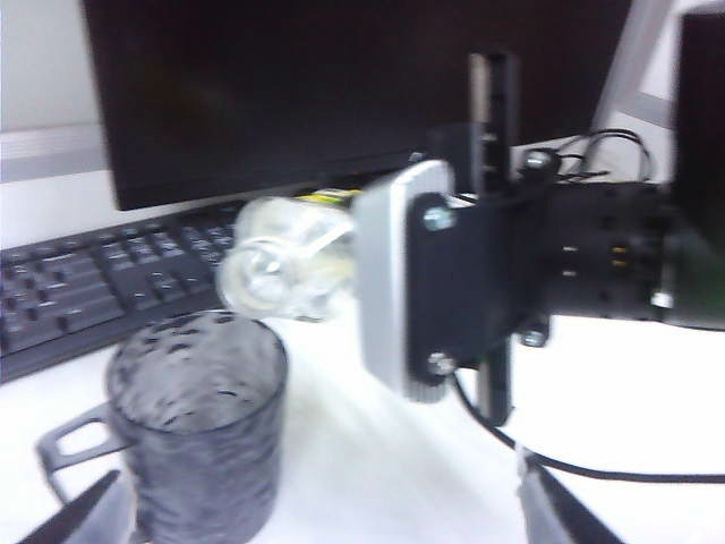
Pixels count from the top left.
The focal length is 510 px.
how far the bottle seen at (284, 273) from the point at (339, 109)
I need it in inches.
I get 9.7in.
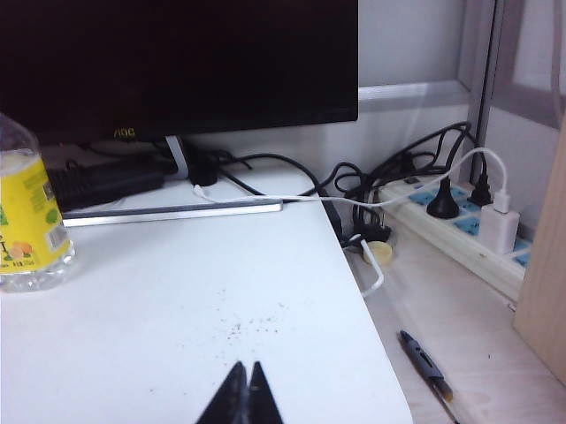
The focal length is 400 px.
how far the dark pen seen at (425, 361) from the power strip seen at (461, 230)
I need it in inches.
I get 7.0in.
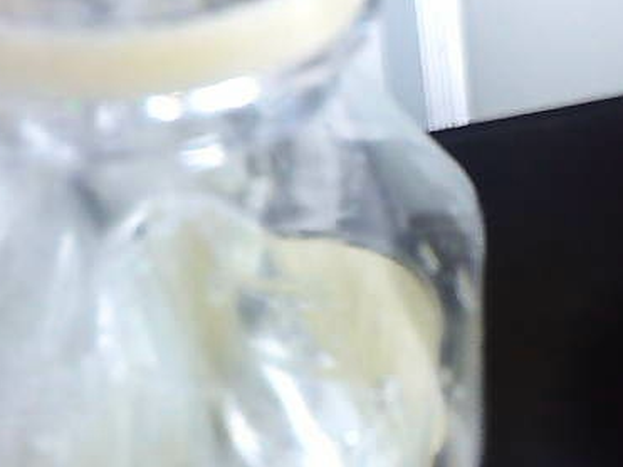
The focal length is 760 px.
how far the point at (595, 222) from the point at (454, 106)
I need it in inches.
I get 4.9in.
